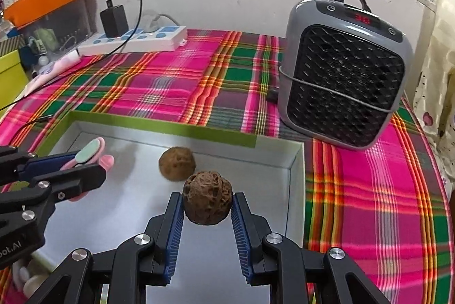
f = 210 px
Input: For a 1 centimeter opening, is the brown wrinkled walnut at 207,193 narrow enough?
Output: No
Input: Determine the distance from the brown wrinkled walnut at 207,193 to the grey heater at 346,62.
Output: 13.9 centimeters
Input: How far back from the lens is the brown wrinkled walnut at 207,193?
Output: 10.7 centimeters
